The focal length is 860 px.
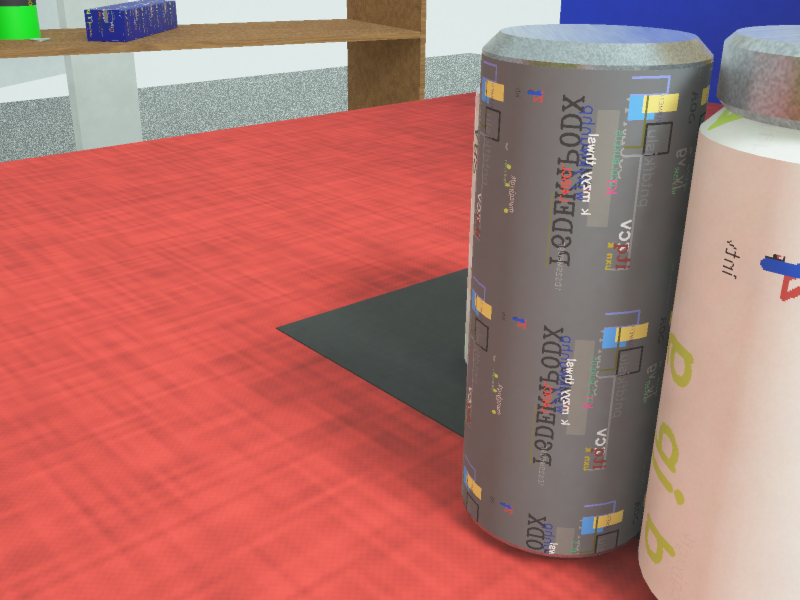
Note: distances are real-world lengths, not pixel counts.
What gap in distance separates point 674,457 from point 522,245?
60 mm

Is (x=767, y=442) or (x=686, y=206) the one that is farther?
(x=686, y=206)

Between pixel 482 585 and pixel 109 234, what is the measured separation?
1.107ft

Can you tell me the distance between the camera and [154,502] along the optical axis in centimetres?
25.5

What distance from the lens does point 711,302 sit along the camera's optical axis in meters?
0.18

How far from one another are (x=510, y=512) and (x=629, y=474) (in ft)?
0.11

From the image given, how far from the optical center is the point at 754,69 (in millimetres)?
162

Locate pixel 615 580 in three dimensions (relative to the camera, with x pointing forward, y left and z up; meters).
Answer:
(0.226, -0.056, -0.073)

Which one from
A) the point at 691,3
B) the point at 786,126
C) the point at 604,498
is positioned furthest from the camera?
the point at 691,3

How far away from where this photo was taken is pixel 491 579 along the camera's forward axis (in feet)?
0.74

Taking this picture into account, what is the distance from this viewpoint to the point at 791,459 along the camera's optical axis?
17.4 centimetres

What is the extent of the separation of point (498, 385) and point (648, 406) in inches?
1.50

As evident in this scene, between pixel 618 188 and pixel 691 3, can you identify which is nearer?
pixel 618 188

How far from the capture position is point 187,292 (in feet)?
1.33

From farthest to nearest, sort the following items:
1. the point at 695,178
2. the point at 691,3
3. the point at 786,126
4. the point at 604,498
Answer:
the point at 691,3 → the point at 604,498 → the point at 695,178 → the point at 786,126

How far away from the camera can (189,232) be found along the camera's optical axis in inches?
19.24

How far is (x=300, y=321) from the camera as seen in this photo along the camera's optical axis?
1.231ft

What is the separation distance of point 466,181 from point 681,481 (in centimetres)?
42.2

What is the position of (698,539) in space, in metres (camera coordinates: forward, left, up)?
(0.194, -0.067, -0.054)

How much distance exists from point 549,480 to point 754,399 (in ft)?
0.20

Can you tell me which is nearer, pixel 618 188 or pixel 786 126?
pixel 786 126

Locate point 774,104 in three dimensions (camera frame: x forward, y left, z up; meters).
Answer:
(0.159, -0.069, 0.036)

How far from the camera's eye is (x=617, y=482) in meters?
0.22
